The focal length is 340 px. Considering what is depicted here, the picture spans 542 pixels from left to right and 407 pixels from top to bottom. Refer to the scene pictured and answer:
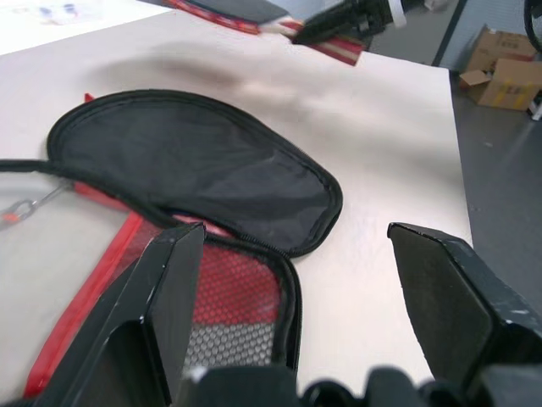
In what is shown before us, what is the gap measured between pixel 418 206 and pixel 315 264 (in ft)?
0.430

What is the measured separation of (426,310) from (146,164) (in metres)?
0.248

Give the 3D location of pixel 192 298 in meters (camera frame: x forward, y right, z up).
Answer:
(0.088, -0.021, -0.025)

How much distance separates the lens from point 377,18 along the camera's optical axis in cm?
32.5

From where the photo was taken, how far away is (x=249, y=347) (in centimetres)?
16.5

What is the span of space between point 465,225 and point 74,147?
13.32 inches

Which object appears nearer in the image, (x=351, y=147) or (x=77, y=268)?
(x=77, y=268)

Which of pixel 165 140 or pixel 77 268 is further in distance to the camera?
pixel 165 140

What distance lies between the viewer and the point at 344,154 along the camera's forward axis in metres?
0.354

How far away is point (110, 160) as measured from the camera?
0.886 feet

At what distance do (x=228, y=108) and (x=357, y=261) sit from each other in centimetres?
21.8

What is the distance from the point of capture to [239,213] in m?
0.251

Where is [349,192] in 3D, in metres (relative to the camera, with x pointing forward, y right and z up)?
(0.305, 0.071, 0.011)

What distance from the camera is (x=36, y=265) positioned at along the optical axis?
0.200 metres

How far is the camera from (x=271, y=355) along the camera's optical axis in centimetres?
16.3

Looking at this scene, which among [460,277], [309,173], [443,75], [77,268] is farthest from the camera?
[443,75]

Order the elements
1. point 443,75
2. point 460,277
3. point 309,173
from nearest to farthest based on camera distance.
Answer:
point 460,277 < point 309,173 < point 443,75

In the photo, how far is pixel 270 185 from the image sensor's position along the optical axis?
284 mm

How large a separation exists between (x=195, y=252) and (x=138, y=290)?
30 millimetres

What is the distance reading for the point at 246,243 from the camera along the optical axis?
22.0 cm

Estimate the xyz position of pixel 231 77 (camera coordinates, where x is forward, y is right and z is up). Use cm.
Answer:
(47.2, -5.7, 18.0)

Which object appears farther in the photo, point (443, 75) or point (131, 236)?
point (443, 75)

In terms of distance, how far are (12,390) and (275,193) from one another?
19.8 cm
